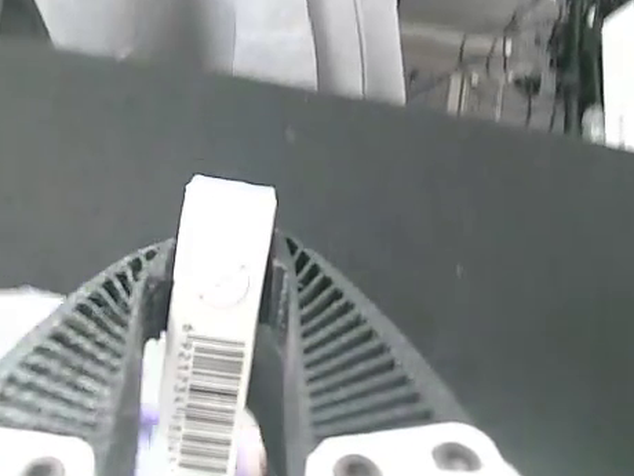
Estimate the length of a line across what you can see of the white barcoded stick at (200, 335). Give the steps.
True size ≈ 1.8 cm
Endpoints: (168, 330), (253, 343)
Size in pixels = √((253 − 168)² + (343 − 330)²) = 86 px
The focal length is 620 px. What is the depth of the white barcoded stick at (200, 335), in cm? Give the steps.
Depth = focal length × true size / size in pixels = 620 × 1.8 / 86 = 13.0 cm
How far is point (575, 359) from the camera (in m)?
0.321
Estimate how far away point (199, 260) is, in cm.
12.7
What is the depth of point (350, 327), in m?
0.106
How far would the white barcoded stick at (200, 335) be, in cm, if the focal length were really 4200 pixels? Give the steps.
Depth = focal length × true size / size in pixels = 4200 × 1.8 / 86 = 87.9 cm
